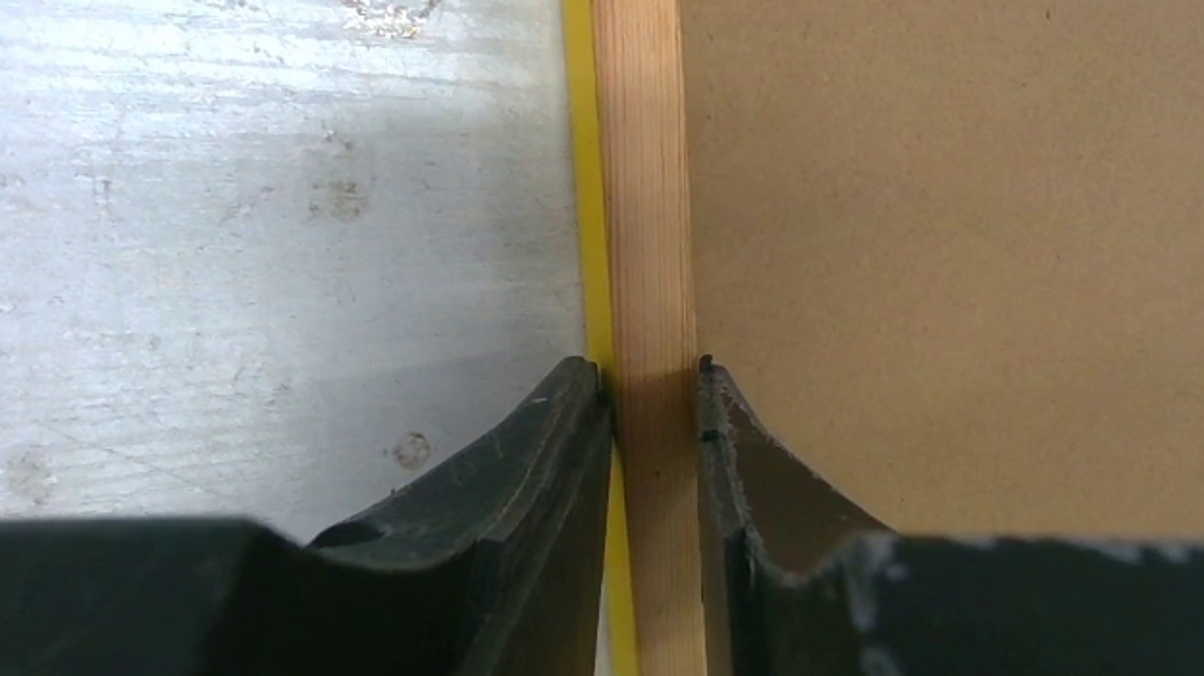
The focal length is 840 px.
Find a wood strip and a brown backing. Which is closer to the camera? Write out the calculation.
Wood strip: pixel (644, 137), depth ≈ 13.9 cm
Brown backing: pixel (1093, 43), depth ≈ 17.5 cm
Comparison: 13.9 < 17.5
Closer: wood strip
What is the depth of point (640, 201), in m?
0.140
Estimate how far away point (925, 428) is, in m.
0.176
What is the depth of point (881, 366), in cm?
17.0
